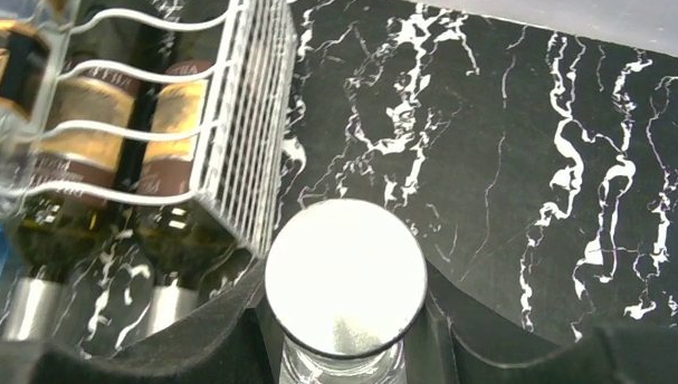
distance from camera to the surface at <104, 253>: 0.380 m
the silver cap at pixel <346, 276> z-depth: 0.100 m
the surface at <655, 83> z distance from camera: 0.401 m
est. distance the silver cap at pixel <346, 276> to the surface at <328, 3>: 0.406 m
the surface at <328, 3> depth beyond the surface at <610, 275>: 0.111 m
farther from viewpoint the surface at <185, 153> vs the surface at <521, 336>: the surface at <185, 153>
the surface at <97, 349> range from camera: 0.352 m
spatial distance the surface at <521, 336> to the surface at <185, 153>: 0.272 m
